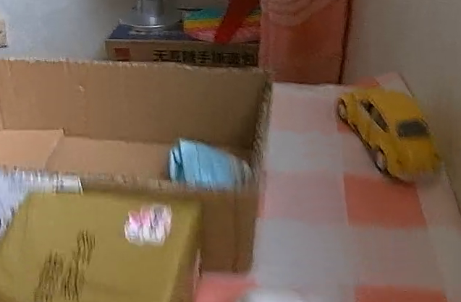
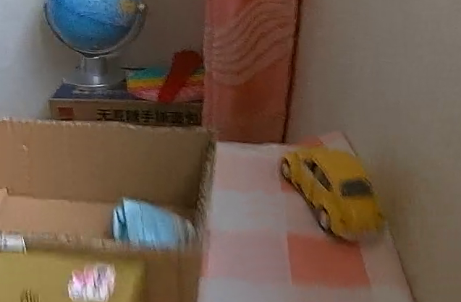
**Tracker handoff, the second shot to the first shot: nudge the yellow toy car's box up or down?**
up

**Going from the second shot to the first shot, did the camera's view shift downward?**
yes

